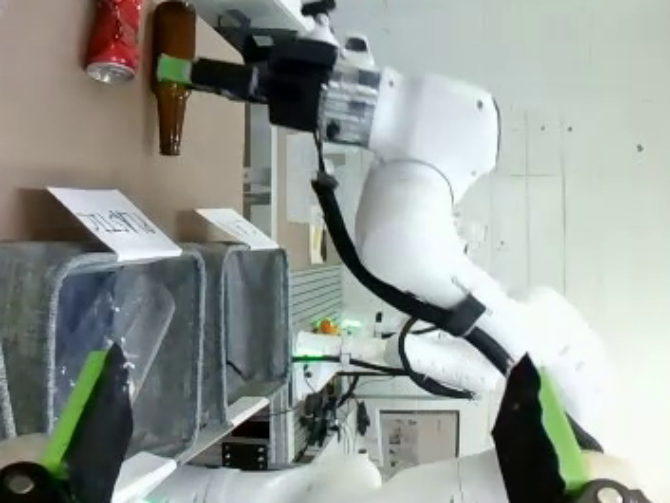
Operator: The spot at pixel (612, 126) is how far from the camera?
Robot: 3.33 metres
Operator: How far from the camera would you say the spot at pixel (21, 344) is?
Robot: 0.46 metres
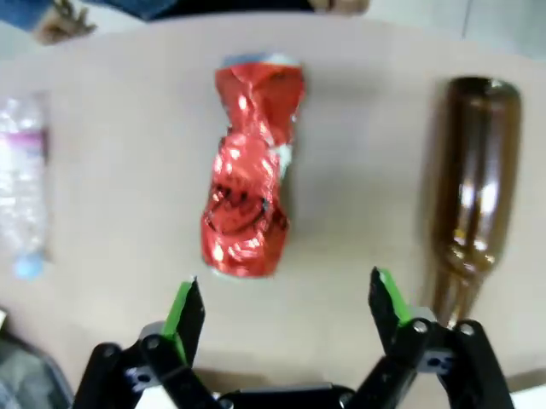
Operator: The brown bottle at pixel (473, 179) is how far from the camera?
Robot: 0.15 metres
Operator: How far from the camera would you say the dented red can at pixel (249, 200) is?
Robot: 0.18 metres
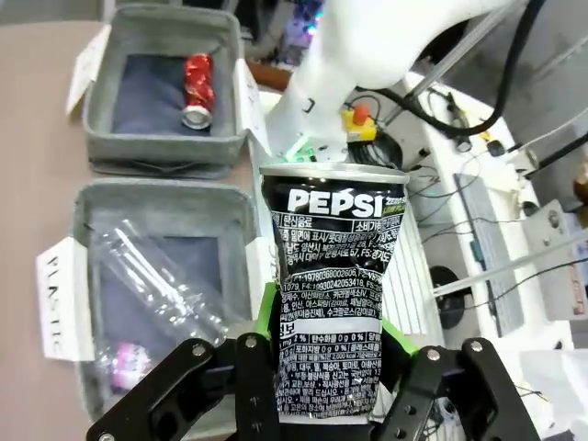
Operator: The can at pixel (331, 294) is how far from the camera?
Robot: 0.11 metres
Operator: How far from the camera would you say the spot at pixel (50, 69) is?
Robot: 0.44 metres
